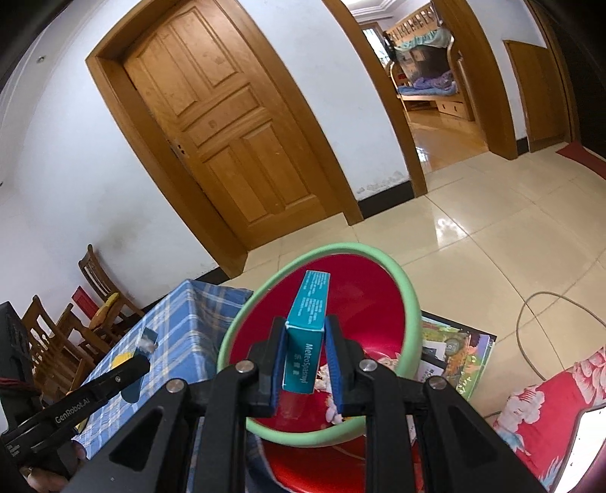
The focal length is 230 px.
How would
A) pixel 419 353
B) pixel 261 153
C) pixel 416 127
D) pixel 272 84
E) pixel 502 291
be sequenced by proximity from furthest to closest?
pixel 416 127 → pixel 261 153 → pixel 272 84 → pixel 502 291 → pixel 419 353

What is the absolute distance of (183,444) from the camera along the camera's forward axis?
0.048m

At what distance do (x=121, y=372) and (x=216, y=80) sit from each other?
1.512 m

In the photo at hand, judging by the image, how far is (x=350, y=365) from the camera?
0.263ft

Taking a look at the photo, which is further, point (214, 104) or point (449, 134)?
point (449, 134)

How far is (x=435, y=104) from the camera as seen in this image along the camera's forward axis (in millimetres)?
2625

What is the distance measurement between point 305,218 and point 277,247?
0.276 metres

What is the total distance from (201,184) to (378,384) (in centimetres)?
165.8

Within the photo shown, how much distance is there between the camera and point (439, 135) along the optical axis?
6.102ft

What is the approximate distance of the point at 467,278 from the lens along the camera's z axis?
0.717 meters

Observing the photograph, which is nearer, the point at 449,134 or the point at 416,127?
the point at 449,134

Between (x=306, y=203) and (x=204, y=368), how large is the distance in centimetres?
137.8

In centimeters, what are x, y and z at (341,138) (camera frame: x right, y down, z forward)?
(19.6, -63.9, 106.2)

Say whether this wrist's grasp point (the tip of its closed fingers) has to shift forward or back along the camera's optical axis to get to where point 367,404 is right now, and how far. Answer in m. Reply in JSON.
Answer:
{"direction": "back", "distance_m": 0.064}

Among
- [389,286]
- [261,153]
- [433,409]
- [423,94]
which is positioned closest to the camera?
[433,409]

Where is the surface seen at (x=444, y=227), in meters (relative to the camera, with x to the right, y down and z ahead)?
(0.679, -0.173, 0.966)

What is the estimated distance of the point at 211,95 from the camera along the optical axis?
1.060 m

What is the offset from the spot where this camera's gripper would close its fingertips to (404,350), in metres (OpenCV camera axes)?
(0.082, 0.035, 0.040)

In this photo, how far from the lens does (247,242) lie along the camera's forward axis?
5.600 feet

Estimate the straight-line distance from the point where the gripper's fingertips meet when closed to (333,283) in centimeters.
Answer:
21.5

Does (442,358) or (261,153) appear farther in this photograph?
(261,153)

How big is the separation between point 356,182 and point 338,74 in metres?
0.607

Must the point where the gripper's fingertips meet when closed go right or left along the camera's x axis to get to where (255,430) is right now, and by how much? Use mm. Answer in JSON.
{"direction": "left", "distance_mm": 47}

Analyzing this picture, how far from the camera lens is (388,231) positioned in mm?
1151

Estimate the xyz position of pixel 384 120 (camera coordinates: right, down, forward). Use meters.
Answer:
(0.423, -0.744, 0.990)

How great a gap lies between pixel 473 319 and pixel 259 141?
1410 millimetres

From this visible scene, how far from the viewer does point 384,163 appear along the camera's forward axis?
1139 mm
